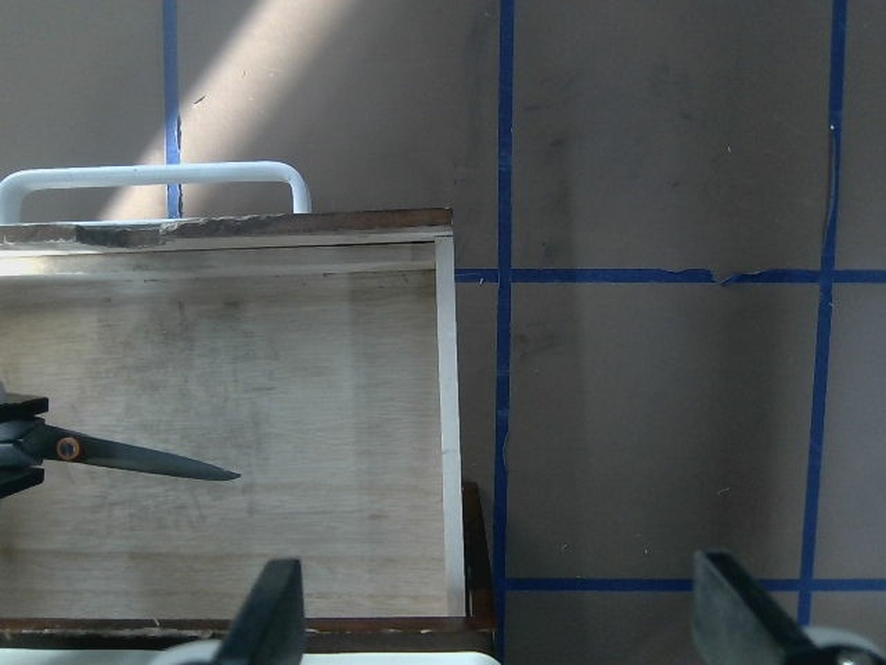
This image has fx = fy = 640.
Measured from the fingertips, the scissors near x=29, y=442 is 9.4 inches away.
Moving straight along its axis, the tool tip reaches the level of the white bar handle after 7.2 inches.
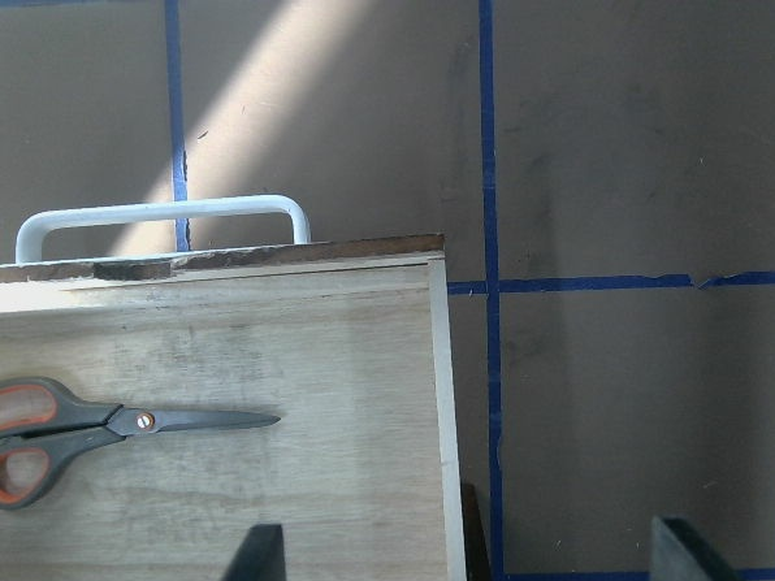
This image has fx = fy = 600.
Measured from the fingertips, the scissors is 12.0 inches away.
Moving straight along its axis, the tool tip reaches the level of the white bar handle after 7.2 inches.
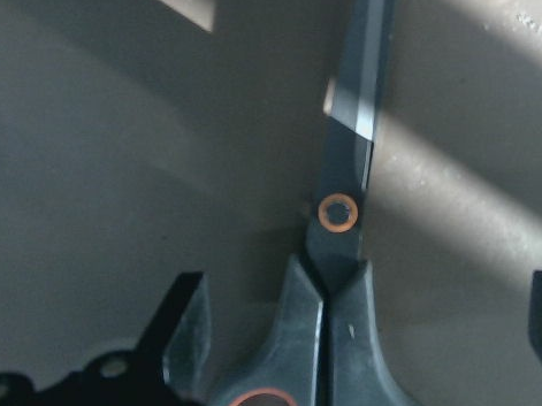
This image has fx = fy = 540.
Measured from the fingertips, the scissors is 1.1 inches away.
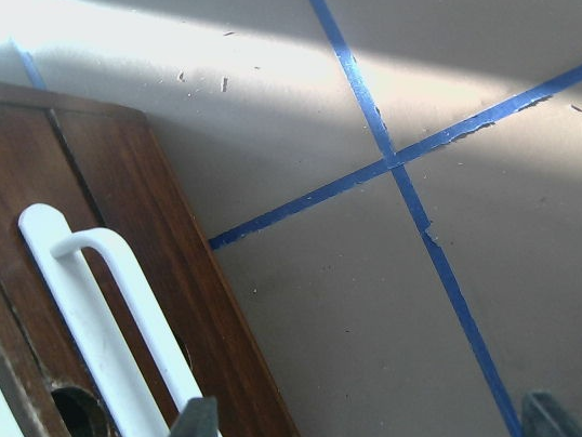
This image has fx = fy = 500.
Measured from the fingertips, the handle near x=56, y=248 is 6.5 inches away.
